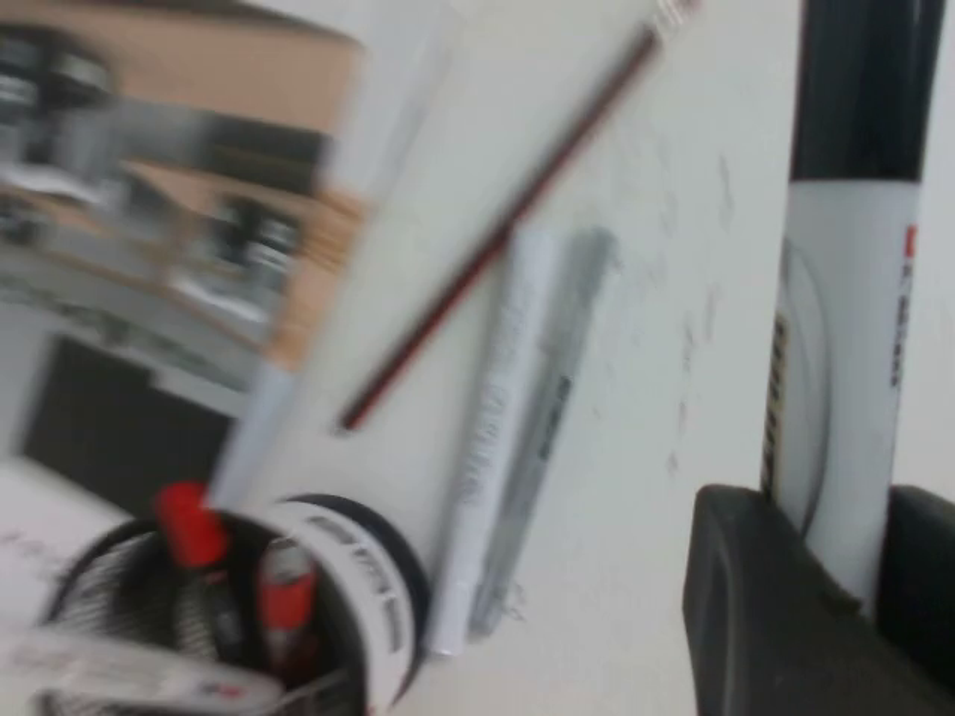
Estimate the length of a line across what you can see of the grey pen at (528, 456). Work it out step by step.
True size ≈ 14.8 cm
Endpoints: (473, 635), (599, 229)
Size in the image = sqrt((599 - 473)^2 + (635 - 229)^2) = 425 px
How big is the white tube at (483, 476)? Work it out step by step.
True size ≈ 15.0 cm
Endpoints: (444, 653), (539, 233)
Size in the image = sqrt((539 - 444)^2 + (653 - 233)^2) = 431 px
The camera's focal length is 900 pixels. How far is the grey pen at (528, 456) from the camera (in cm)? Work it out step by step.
Distance = focal length * true size / size in the image = 900 * 14.8 / 425 = 31.3 cm
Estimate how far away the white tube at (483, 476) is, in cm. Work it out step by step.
Distance = focal length * true size / size in the image = 900 * 15.0 / 431 = 31.3 cm
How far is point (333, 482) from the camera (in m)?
0.33
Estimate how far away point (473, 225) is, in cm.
32.4
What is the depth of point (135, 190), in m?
0.34
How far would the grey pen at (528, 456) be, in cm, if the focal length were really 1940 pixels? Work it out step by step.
Distance = focal length * true size / size in the image = 1940 * 14.8 / 425 = 67.6 cm
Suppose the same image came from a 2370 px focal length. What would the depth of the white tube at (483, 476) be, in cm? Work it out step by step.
Distance = focal length * true size / size in the image = 2370 * 15.0 / 431 = 82.5 cm
